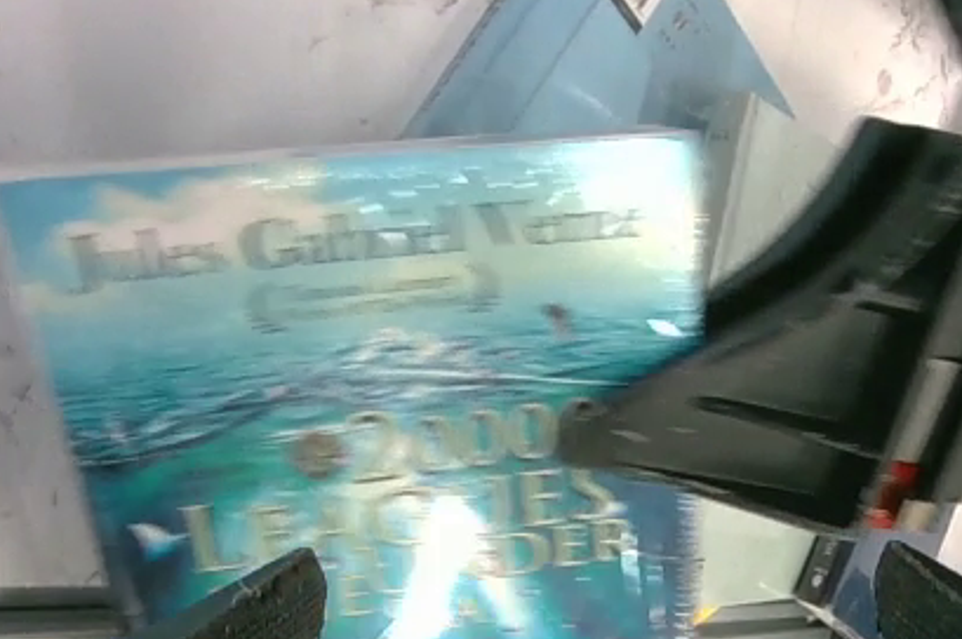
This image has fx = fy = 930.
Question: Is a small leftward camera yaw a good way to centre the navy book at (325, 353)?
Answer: Yes

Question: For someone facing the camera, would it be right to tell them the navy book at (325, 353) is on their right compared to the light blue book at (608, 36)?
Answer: Yes

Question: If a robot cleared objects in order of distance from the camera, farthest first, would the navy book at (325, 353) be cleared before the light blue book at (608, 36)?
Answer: No

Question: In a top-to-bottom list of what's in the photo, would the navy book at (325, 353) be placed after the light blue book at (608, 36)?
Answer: Yes

